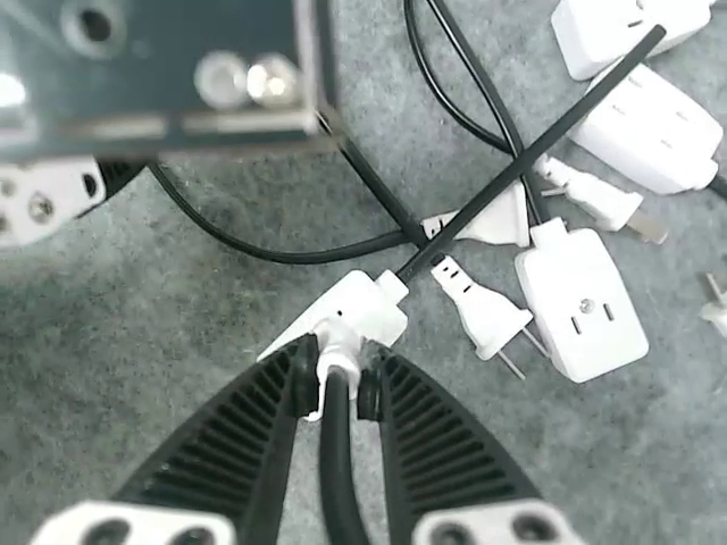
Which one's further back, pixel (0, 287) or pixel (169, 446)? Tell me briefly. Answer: Pixel (0, 287) is the farther one.
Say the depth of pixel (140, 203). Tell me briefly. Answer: Depth: 0.192 meters.
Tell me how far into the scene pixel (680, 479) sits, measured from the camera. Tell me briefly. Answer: I'd say 0.200 meters.
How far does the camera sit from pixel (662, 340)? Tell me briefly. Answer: That's 0.202 meters.
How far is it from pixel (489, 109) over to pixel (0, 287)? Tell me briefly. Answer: It's about 0.195 meters.
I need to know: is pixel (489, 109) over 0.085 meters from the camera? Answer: Yes
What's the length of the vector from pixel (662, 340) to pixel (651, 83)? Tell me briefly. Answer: About 0.097 meters.
